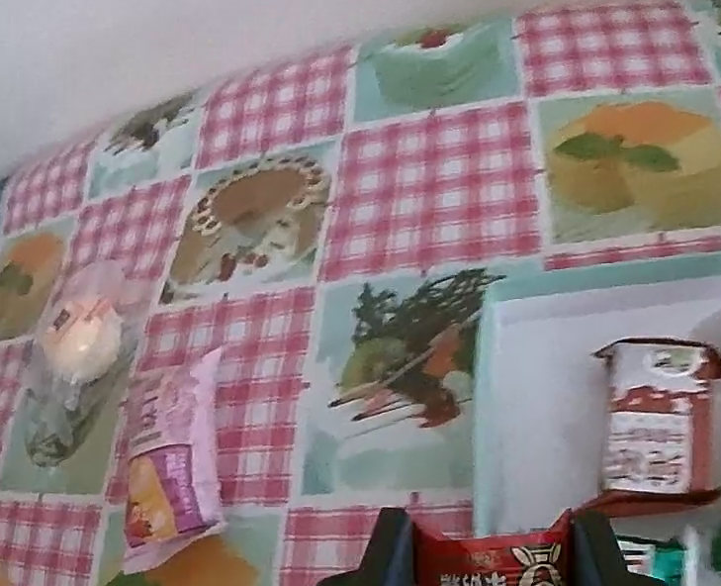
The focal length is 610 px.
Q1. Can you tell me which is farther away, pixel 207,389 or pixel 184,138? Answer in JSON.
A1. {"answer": "pixel 184,138"}

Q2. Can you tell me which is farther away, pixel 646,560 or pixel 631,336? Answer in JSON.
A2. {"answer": "pixel 631,336"}

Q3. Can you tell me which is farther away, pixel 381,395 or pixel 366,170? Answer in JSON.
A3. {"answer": "pixel 366,170"}

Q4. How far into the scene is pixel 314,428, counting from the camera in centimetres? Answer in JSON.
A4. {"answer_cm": 28.7}

